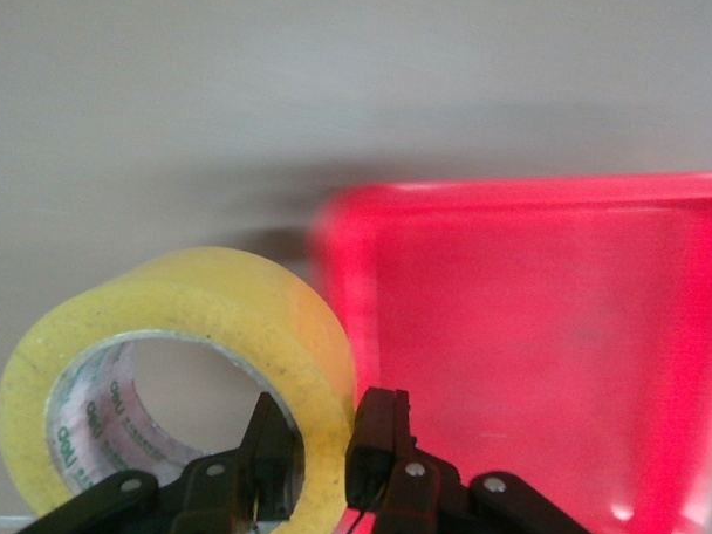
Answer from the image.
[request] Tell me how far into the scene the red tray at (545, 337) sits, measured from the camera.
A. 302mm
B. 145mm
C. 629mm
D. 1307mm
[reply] A.
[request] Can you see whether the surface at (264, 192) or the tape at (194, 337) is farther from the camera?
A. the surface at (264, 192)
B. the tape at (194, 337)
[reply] A.
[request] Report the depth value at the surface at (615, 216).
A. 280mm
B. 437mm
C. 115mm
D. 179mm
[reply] A.
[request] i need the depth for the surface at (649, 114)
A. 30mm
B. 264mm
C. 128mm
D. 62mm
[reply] B.
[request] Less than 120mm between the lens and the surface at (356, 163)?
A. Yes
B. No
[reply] B.
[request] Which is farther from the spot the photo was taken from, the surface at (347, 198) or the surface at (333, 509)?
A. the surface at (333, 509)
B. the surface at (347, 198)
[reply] B.
